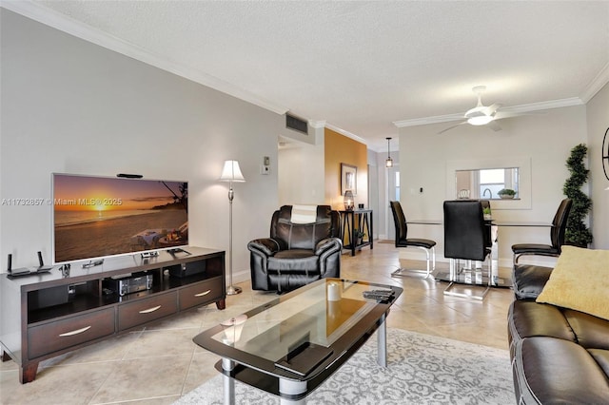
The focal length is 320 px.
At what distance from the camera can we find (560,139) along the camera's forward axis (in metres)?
4.86

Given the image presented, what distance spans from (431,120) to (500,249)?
8.10 feet

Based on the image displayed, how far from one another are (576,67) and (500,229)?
8.54 feet

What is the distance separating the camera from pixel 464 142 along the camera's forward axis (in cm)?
552

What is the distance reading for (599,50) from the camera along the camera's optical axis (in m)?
3.15

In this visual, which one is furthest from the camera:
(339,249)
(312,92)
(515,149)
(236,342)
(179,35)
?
(515,149)

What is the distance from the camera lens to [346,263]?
5.48 m

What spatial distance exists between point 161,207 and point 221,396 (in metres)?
1.76

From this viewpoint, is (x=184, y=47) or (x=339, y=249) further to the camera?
(x=339, y=249)

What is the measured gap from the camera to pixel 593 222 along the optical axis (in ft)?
14.5

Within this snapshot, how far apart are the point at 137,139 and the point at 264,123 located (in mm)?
2020

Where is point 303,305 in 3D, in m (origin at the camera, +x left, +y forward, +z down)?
(0.01, 2.13, 0.68)

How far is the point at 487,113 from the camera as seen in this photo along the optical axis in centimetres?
394

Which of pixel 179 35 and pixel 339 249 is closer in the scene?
pixel 179 35

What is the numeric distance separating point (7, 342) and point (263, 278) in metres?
2.13

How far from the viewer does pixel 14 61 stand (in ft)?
7.52

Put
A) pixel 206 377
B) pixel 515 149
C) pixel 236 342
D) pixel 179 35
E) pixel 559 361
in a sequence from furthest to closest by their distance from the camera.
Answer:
pixel 515 149 > pixel 179 35 > pixel 206 377 > pixel 236 342 > pixel 559 361

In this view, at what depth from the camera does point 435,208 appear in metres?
5.78

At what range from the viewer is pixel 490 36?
2.82 m

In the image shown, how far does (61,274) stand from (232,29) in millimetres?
2262

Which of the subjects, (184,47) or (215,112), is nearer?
(184,47)

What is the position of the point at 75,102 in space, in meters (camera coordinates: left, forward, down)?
(1.87, 2.63, -0.82)

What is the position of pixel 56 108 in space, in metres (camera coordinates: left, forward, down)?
(1.94, 2.51, -0.73)
